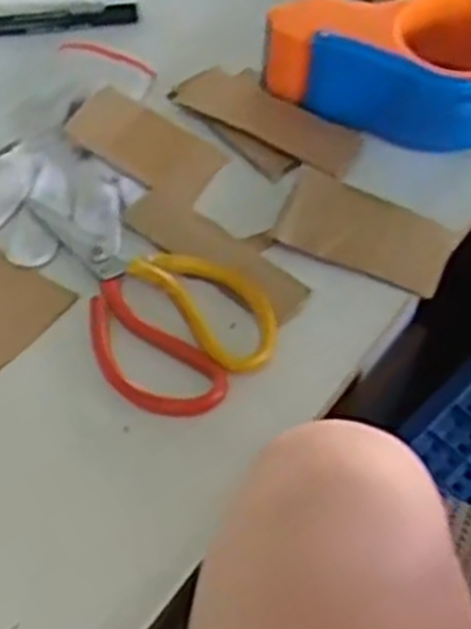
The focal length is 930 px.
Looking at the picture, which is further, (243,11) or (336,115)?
(243,11)

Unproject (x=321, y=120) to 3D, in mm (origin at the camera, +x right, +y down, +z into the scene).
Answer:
(54, -125, 621)

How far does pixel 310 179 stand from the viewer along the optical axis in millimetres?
576

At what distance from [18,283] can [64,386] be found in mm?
81

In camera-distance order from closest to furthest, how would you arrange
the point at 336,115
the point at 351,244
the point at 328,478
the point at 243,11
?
the point at 328,478 < the point at 351,244 < the point at 336,115 < the point at 243,11

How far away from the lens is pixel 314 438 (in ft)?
1.354

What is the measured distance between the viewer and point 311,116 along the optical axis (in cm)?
62.2

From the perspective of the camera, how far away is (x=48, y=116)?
605mm

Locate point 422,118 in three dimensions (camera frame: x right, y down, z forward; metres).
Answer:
(0.112, -0.119, 0.589)

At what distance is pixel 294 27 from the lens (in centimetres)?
58.8

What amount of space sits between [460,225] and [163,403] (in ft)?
0.784

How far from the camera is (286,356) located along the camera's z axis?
0.509 m

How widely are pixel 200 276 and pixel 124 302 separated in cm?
4.6

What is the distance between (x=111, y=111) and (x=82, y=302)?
14.6cm

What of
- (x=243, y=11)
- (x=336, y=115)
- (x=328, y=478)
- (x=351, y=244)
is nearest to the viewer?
(x=328, y=478)

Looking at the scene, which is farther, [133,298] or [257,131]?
[257,131]

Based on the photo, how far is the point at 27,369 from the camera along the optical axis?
49.7cm

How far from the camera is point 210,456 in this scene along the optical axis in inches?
18.86

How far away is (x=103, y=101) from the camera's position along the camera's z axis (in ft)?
1.993

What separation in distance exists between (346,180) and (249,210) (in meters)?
0.067

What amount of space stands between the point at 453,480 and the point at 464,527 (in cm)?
9.6

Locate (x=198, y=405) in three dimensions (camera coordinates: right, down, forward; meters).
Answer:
(-0.020, 0.049, 0.493)

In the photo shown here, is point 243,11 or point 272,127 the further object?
point 243,11
